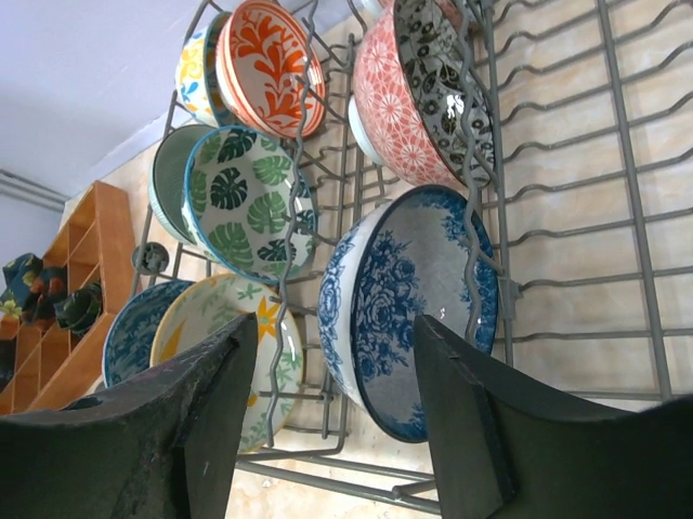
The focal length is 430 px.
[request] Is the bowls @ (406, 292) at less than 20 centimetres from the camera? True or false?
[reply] False.
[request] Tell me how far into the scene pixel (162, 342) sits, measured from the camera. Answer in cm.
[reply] 26.1
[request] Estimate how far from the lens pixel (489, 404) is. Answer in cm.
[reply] 7.5
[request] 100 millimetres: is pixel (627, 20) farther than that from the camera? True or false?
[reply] True.
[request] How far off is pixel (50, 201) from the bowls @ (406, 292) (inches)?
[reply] 35.6
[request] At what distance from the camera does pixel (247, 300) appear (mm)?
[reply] 323
